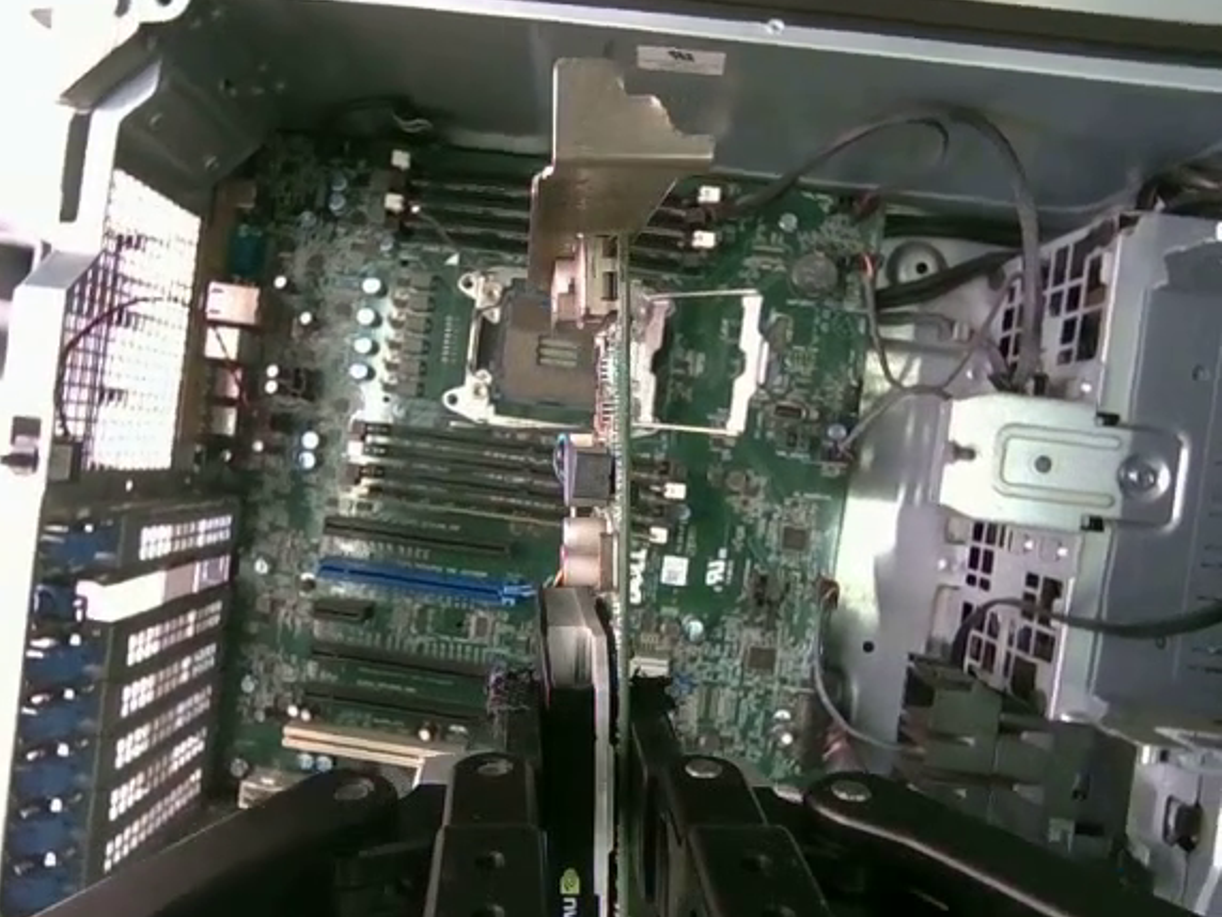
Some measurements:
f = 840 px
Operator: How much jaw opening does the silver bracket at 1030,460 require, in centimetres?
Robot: 4.8 cm
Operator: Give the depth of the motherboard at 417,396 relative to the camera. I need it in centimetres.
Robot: 40.2 cm
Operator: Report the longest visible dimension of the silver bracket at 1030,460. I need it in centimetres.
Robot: 8.7 cm
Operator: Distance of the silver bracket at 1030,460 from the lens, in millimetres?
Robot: 309 mm
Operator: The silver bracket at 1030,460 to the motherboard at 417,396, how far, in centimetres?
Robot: 25.9 cm
